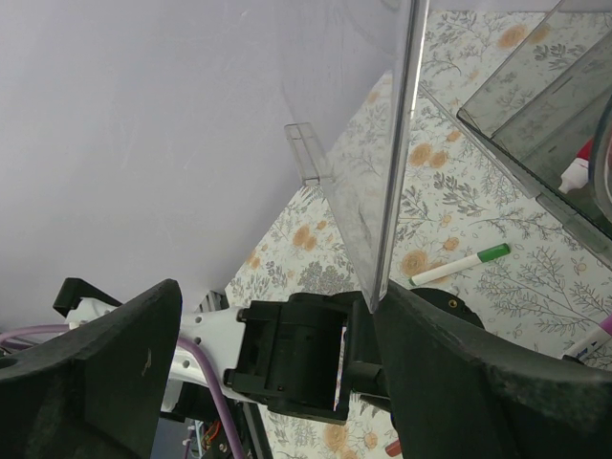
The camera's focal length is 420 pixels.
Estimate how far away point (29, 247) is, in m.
0.82
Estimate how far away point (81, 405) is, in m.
0.07
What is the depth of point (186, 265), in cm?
93.9
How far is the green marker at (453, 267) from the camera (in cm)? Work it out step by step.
Physical span ≈ 12.1 cm
Edges: (410, 283), (509, 247)
Span in pixels = √((509 − 410)² + (283 − 247)²) = 105 px
Distance from the camera = focal length × physical span / span in pixels = 420 × 12.1 / 105 = 48.4 cm
